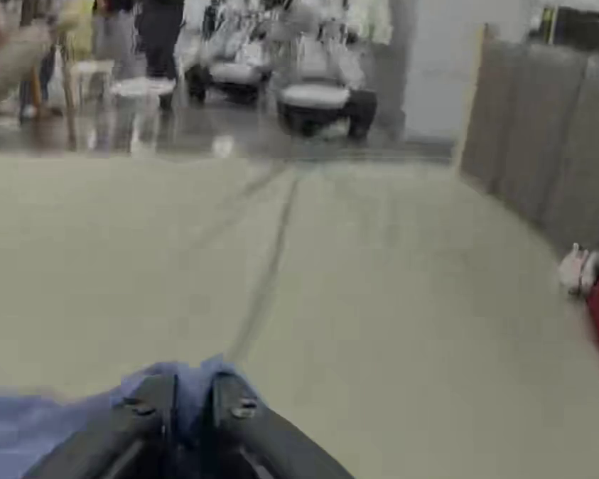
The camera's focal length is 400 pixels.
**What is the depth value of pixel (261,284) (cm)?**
50.7 cm.

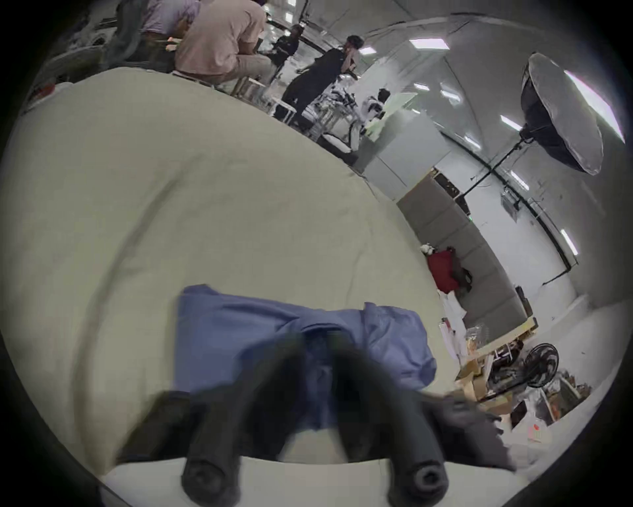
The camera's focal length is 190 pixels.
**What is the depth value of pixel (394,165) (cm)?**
292.9 cm.

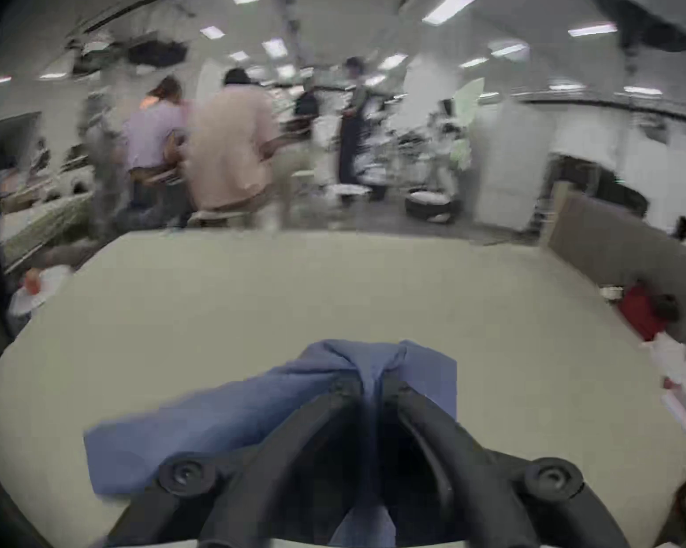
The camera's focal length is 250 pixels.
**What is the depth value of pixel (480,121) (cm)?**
257.9 cm.

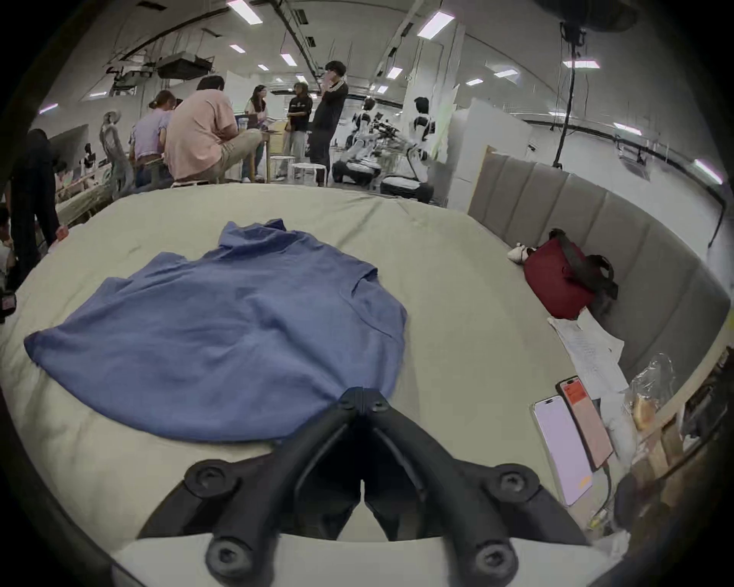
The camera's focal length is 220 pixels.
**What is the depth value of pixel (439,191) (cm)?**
295.6 cm.

